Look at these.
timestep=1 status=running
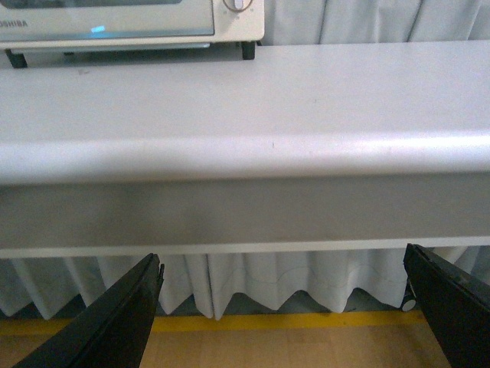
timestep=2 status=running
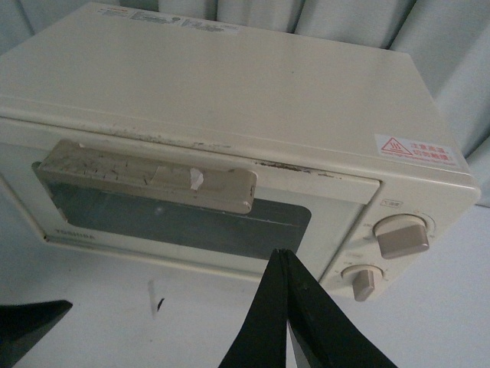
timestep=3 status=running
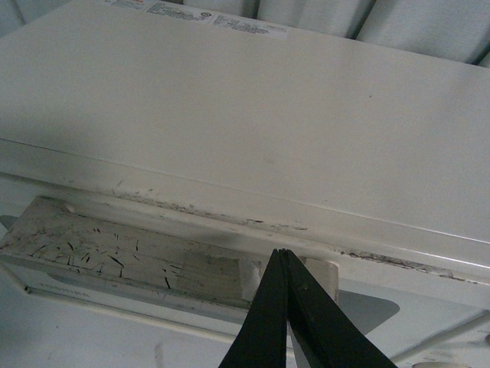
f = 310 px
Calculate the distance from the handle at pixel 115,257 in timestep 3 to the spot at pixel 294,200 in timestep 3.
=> 0.075 metres
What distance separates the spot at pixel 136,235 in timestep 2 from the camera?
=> 0.291 metres
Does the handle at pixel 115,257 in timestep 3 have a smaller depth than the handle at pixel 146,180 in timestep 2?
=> yes
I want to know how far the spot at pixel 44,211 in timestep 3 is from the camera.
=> 0.127 metres
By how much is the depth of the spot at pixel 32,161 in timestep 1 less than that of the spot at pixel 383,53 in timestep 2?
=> 0.102 metres
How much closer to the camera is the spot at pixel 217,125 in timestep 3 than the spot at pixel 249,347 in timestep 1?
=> 0.697 metres
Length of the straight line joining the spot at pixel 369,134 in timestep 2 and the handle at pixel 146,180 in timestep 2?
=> 0.154 metres
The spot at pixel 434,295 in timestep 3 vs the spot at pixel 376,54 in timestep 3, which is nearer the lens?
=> the spot at pixel 434,295 in timestep 3
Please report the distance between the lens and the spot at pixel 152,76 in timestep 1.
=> 0.367 metres
